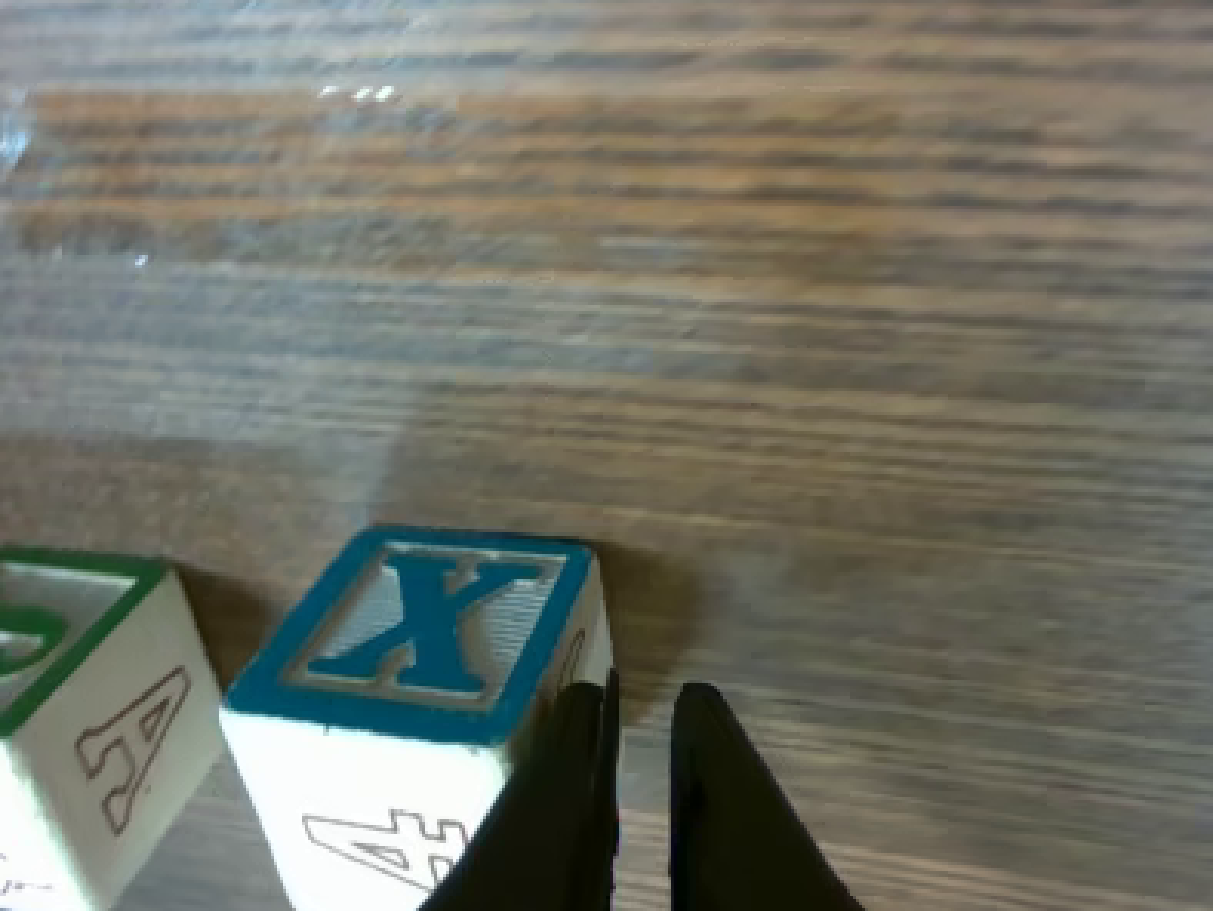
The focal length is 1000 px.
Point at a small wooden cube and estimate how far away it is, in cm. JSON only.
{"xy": [444, 629], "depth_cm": 10.0}
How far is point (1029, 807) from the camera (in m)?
0.113
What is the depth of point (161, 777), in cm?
12.4
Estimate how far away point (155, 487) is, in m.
0.121
